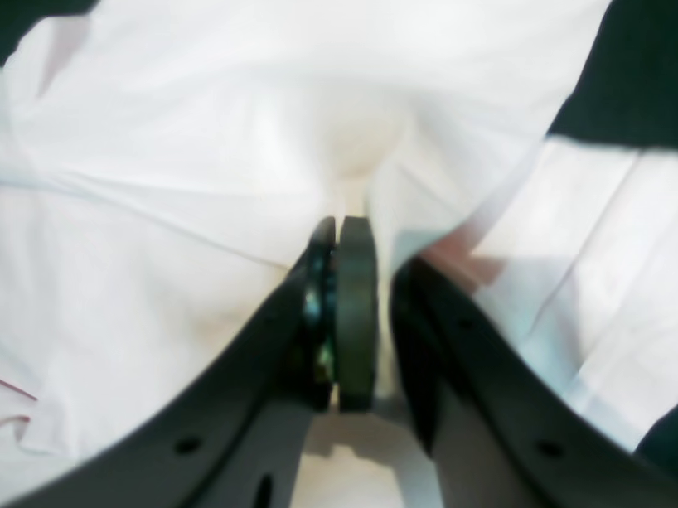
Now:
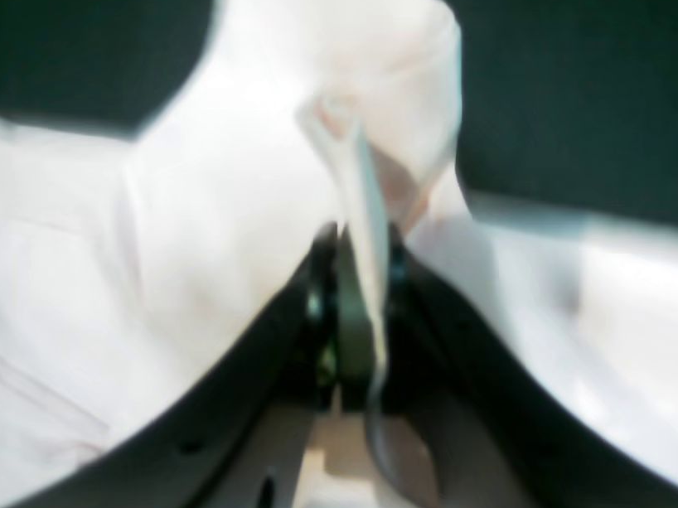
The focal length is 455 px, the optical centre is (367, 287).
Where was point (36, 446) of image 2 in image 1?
out of view
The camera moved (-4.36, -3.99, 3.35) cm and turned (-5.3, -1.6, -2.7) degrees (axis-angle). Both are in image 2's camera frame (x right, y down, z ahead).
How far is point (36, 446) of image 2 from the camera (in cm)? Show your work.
Match in image 1: out of view, so can't triangulate
Depth by eye ~ 24.1 cm
